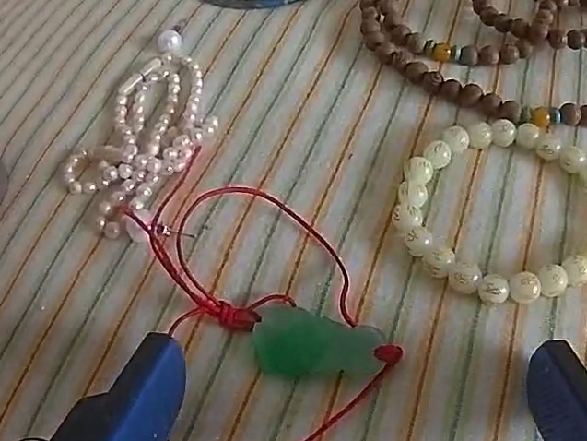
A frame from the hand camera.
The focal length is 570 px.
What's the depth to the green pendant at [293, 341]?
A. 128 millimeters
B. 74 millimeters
A.
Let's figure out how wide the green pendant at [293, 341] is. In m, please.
0.014 meters
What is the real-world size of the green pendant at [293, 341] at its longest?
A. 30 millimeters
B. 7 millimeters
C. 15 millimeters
A.
